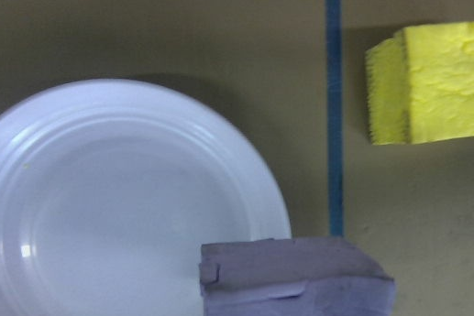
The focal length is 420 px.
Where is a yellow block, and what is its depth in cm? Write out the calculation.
Position in the image: (446, 81)
Edges: (440, 24), (451, 137)
Size in the image = √((451 - 440)² + (137 - 24)²) = 114 px
True size ≈ 5.7 cm
Distance from the camera = focal length · true size / size in the image = 420 · 5.7 / 114 = 21.0 cm
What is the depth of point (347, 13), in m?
0.27
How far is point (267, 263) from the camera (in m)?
0.15
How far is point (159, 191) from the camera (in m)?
0.26
